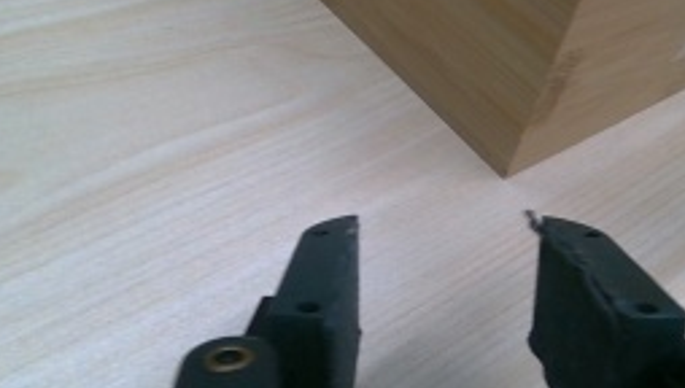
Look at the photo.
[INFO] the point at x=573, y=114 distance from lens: 15.2 centimetres
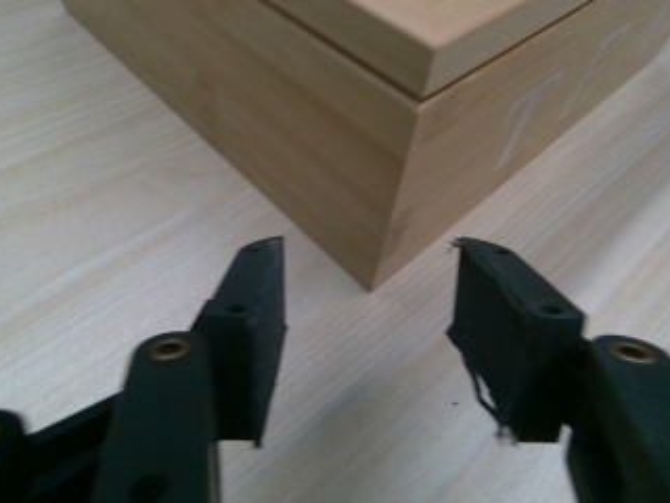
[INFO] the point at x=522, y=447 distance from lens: 12.9 centimetres
